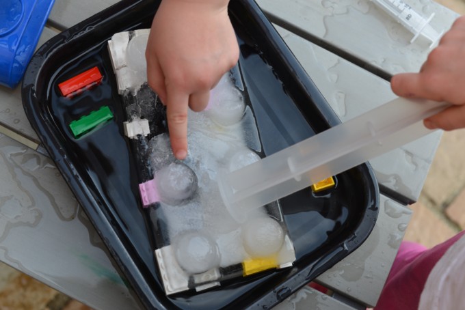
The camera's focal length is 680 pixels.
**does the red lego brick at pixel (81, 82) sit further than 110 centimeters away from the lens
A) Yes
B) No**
B

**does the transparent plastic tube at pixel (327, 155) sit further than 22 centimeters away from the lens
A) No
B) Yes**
B

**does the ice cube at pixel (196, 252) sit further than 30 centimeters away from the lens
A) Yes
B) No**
A

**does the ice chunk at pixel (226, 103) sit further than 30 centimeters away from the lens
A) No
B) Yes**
B

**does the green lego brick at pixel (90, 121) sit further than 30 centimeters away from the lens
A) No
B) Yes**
B

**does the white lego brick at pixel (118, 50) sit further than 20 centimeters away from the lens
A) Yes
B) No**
A

